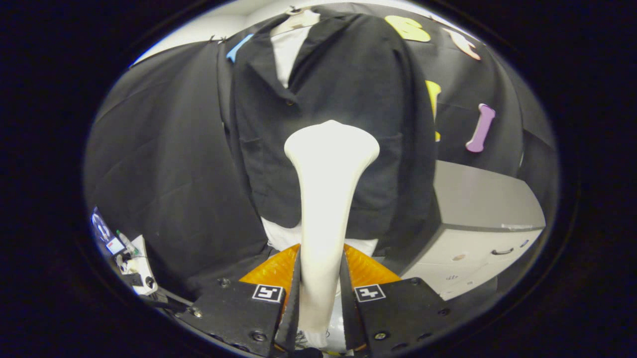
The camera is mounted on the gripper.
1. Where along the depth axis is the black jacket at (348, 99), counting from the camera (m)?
Close to 0.226 m.
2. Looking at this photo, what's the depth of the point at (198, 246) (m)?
0.760 m.
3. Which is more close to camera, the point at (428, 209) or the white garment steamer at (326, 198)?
The white garment steamer at (326, 198) is closer.
